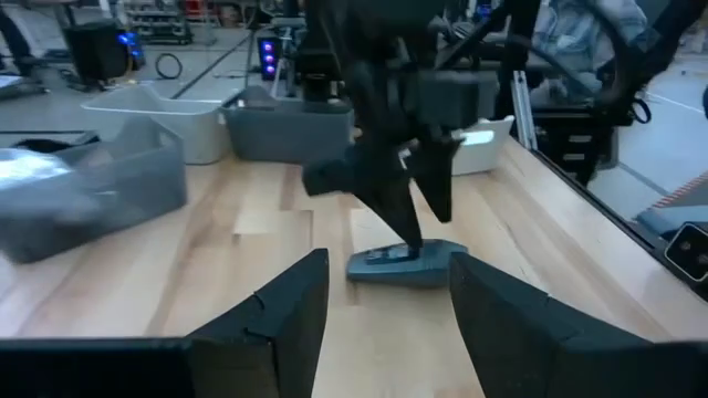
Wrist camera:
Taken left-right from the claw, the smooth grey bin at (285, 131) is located 4.4 in to the left.
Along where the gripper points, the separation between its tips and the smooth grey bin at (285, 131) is 16.3 in.
